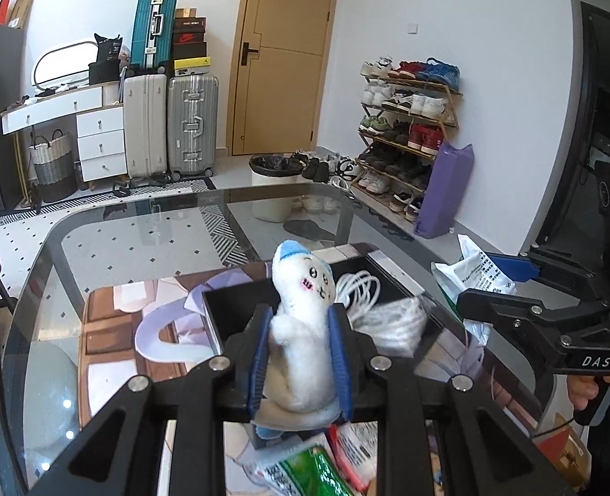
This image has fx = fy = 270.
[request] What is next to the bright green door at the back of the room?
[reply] The door is tan, not green; suitcases and a shoe rack are near it.
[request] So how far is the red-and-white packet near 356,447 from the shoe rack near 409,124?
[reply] 1829 mm
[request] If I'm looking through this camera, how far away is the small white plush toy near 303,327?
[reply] 109 mm
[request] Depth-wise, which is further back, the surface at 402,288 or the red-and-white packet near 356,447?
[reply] the surface at 402,288
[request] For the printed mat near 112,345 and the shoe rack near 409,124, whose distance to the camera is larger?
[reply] the shoe rack
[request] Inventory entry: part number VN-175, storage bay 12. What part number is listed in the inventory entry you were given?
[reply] The part number listed is VN-175.
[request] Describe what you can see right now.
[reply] A gripper holds a white plush toy above a glass table with a black box, a coiled white cable and some packets, while a second gripper at the right holds a crumpled wrapper and suitcases, a door and a shoe rack stand behind.
